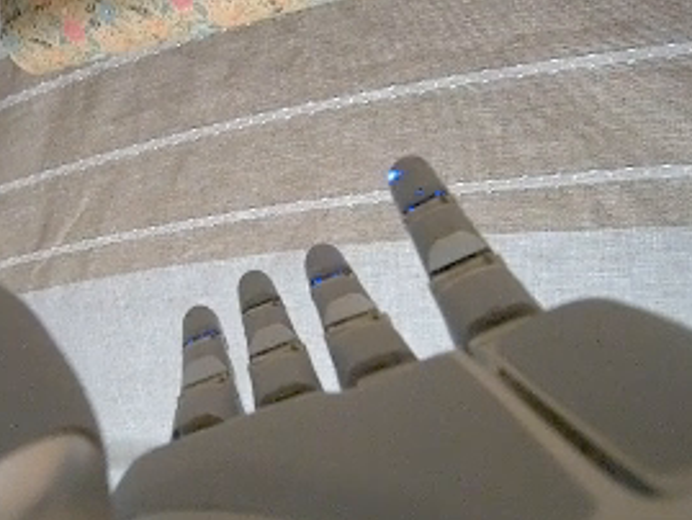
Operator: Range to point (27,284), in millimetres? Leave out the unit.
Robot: 844
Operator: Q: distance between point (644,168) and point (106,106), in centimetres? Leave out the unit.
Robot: 61.3
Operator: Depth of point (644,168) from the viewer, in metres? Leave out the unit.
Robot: 0.679
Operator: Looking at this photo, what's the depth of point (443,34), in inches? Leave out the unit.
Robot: 25.7
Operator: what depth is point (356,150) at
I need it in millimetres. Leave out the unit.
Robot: 703
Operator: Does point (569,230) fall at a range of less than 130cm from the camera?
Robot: yes
